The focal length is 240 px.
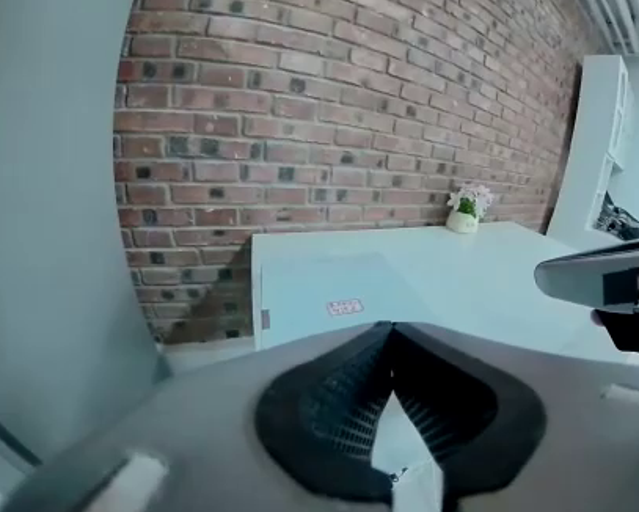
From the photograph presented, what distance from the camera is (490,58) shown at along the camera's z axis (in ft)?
1.771

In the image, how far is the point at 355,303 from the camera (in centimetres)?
34.5

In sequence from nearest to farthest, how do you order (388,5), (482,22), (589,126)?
(388,5)
(482,22)
(589,126)

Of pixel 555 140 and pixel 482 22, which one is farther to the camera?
pixel 555 140

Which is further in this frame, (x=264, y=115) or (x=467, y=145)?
(x=467, y=145)

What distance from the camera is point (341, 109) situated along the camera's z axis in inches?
21.97

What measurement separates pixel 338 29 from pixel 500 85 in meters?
0.713

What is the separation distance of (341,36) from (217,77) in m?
0.328

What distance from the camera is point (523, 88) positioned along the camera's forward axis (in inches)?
24.81

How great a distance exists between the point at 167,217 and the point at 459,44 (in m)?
1.041

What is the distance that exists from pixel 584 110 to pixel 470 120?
1.065 meters

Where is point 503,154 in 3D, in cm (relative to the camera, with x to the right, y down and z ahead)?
(80.3, -43.4, 77.6)

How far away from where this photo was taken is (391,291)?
14.66 inches

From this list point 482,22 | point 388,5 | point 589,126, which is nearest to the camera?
point 388,5

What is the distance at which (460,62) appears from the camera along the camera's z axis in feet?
1.757

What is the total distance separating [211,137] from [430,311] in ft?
1.948

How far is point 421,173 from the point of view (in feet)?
2.356

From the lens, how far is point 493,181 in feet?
2.730

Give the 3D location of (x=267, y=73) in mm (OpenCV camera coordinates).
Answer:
(-148, -423, 475)

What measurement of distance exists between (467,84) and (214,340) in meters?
1.252

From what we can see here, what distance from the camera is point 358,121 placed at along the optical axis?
58.4 centimetres

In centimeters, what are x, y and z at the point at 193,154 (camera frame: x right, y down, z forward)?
(-31.3, -22.8, 53.4)

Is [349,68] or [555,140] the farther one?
[555,140]
